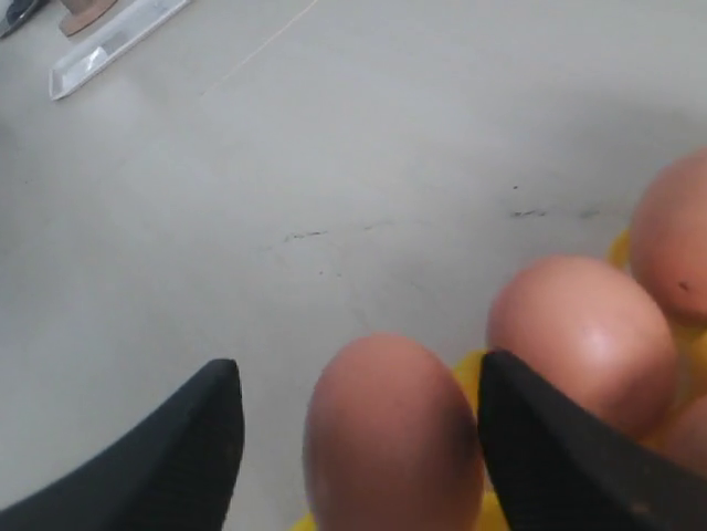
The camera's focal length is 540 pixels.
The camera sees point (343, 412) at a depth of 117mm.
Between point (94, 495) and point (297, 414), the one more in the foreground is point (94, 495).
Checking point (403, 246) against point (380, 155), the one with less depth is point (403, 246).
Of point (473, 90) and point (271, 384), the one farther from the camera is point (473, 90).
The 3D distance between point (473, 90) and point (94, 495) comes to 294mm.
